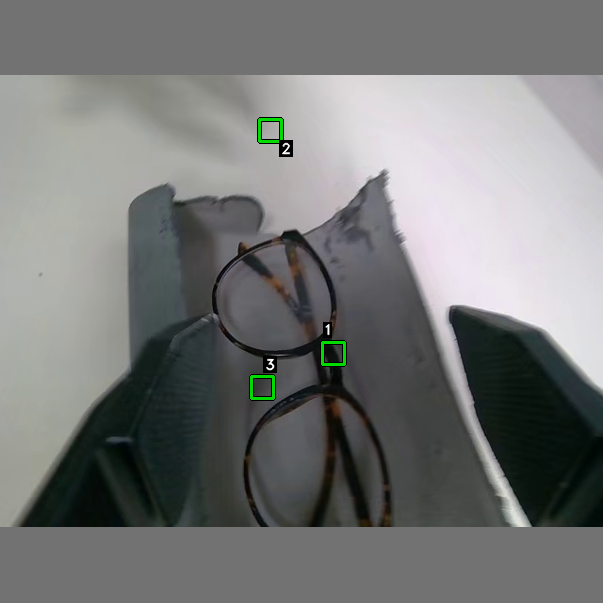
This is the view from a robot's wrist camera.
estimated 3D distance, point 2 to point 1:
15 cm
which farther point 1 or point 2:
point 2
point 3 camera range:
15 cm
